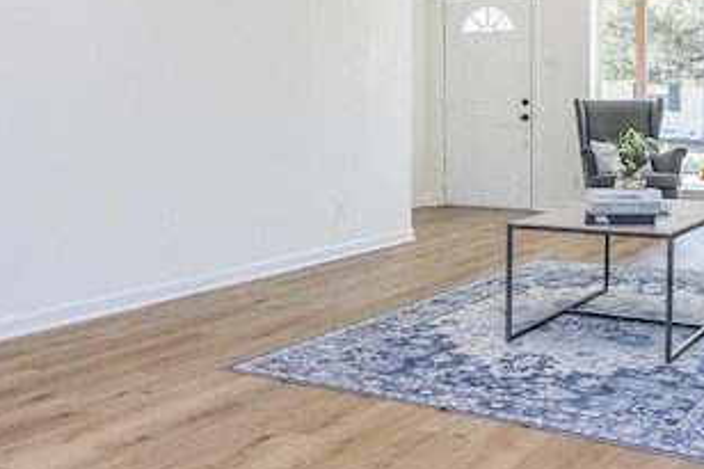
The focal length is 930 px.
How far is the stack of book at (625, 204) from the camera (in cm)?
376.8
